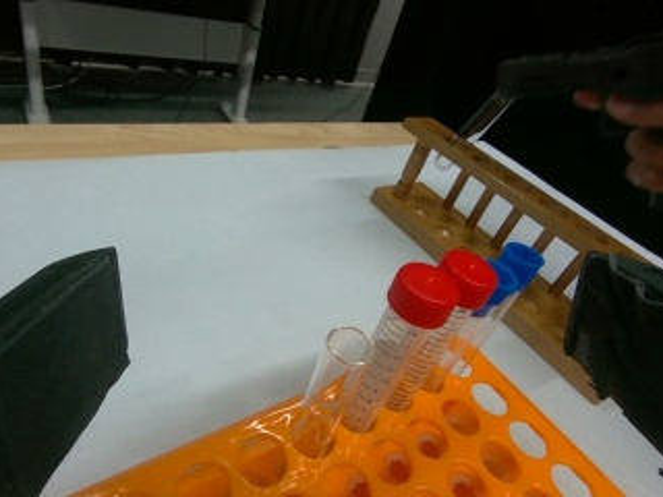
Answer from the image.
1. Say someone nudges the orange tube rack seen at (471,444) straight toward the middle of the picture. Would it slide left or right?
left
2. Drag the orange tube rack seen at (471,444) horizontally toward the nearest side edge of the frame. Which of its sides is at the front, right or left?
right
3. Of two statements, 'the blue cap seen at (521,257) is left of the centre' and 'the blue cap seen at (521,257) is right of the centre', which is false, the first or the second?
the first
